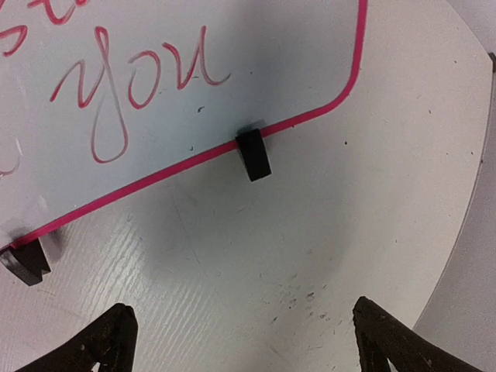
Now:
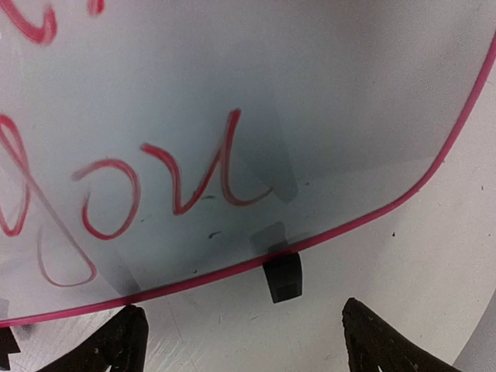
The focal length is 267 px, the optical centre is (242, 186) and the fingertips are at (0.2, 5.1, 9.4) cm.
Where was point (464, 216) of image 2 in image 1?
[415, 134]
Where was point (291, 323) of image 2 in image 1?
[271, 214]
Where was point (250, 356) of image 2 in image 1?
[242, 246]
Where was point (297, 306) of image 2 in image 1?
[273, 195]
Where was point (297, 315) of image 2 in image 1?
[275, 207]
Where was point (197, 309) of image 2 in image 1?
[195, 205]
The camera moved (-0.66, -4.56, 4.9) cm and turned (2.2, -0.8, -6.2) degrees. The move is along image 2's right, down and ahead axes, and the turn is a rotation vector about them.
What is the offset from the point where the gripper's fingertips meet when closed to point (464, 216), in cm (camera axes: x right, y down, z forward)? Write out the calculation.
Same point in image 1: (415, 134)
Lens distortion: too large to triangulate
Estimated depth ≈ 15.6 cm
Right of the camera ≈ 17.2 cm
Down from the camera ≈ 2.3 cm
From the fingertips = (right, down, depth) − fingertips = (17.2, 2.3, 15.6) − (0.2, 5.1, 9.4) = (17.0, -2.8, 6.2) cm
Between the fingers? no
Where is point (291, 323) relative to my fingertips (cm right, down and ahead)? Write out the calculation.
Same point in image 1: (271, 214)
Lens distortion: too large to triangulate
Estimated depth ≈ 13.0 cm
Right of the camera ≈ 2.6 cm
Down from the camera ≈ 7.4 cm
From the fingertips = (right, down, depth) − fingertips = (2.6, 7.4, 13.0) − (0.2, 5.1, 9.4) = (2.4, 2.3, 3.6) cm
Between the fingers? no
